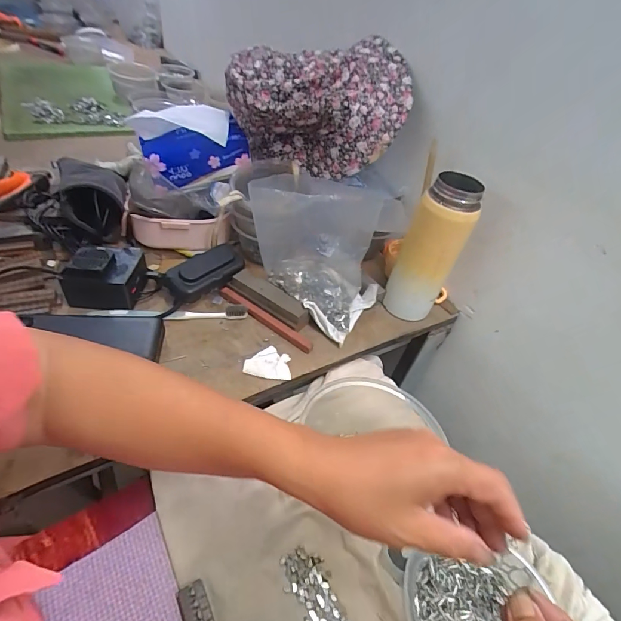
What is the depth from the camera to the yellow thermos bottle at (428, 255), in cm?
47.3
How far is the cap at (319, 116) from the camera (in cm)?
52.5
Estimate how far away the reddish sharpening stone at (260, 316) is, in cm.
47.3
